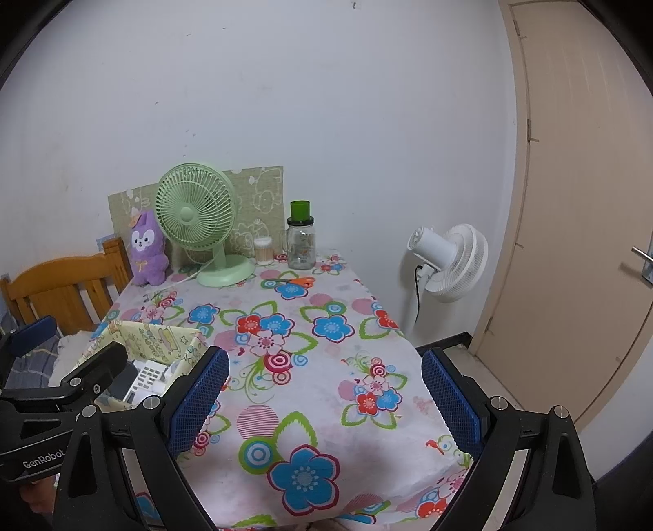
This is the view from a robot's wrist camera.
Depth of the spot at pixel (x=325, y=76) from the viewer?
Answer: 0.569 meters
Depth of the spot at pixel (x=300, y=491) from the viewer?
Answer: 0.209 meters
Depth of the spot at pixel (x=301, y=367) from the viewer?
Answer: 0.388 meters
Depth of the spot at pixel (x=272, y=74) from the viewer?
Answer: 0.533 meters
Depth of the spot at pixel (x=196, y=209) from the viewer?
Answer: 0.478 meters
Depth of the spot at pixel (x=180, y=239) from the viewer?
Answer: 0.519 meters
